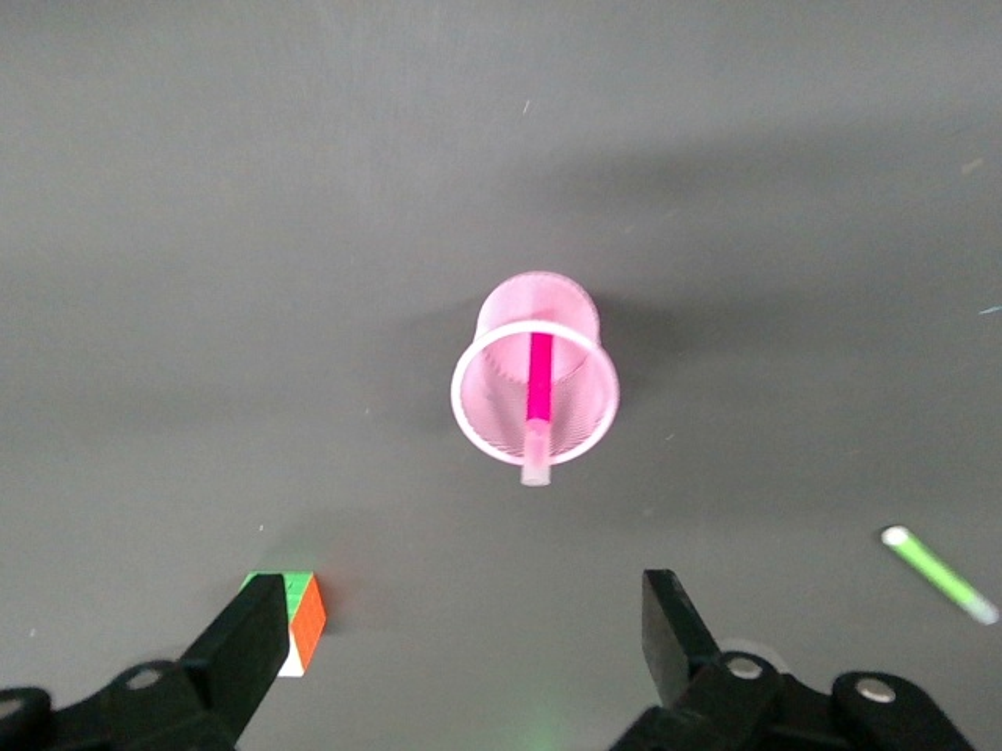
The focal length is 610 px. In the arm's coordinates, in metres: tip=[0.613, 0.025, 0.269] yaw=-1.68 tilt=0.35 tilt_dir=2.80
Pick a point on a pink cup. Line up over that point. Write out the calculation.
Pink cup: at (534, 382)
Where the gripper would land: (521, 307)
Offset right in the image ~ 0.011 m
Offset up in the image ~ -0.030 m
Image right, in the arm's axes = (cos(yaw), sin(yaw)) = (cos(-1.68), sin(-1.68)) = (-0.109, -0.994)
Image up, in the arm's axes = (-sin(yaw), cos(yaw)) = (0.994, -0.109)
Move = offset right * image right + offset up * image up = 0.011 * (-0.109, -0.994) + (-0.030) * (0.994, -0.109) = (-0.031, -0.008) m
Target = tip + move = (0.613, 0.025) + (-0.031, -0.008) = (0.582, 0.017) m
Distance to move = sqrt((-0.031)**2 + (-0.008)**2) = 0.032 m
Lined up to begin with (within 0.02 m)? 0.032 >= 0.02, so no
